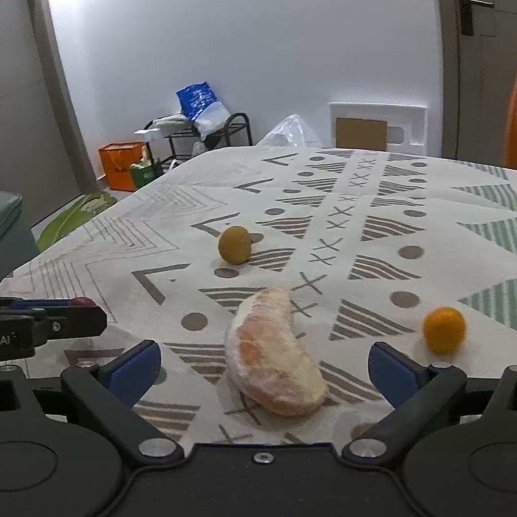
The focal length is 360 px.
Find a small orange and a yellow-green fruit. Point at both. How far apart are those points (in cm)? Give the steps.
Small orange: pixel (444, 324), depth ≈ 16.9 cm
Yellow-green fruit: pixel (235, 239), depth ≈ 26.1 cm
Difference across the image ≈ 12.4 cm
Depth difference = 26.1 - 16.9 = 9.2 cm
Total distance = sqrt(difference across the image^2 + depth difference^2) = sqrt(12.4^2 + 9.2^2) = 15.4 cm
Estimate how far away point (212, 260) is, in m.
0.273
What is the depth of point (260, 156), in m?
0.469
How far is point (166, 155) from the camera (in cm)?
211.7
